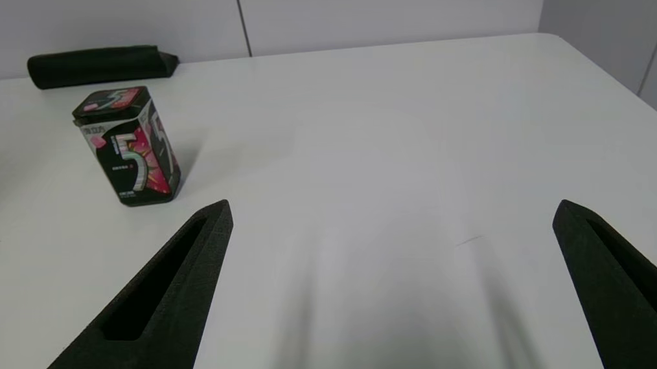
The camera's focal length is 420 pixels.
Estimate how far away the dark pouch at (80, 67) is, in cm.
50.3
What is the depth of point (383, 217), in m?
0.292
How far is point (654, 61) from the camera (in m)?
0.457
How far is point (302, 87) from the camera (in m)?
0.465
